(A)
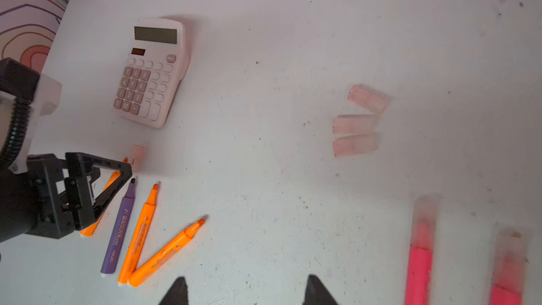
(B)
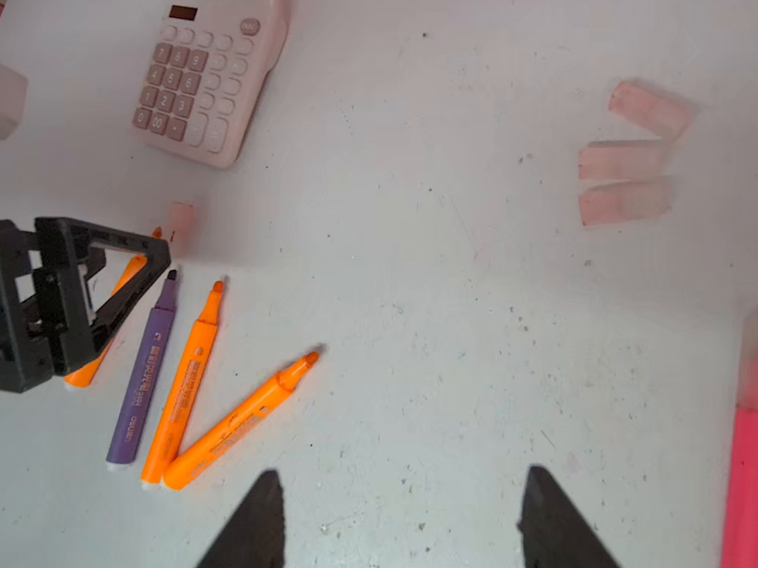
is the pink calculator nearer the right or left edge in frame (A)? Left.
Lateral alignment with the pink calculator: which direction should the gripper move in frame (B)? Left.
